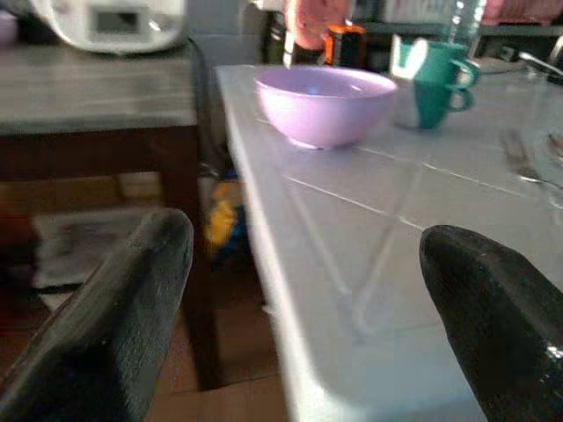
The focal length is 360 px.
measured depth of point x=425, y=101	0.39 m
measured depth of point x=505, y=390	0.07 m
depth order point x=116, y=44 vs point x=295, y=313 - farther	point x=116, y=44
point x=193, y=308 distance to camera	0.68 m
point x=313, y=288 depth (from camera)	0.19 m
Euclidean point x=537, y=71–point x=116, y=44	0.90 m
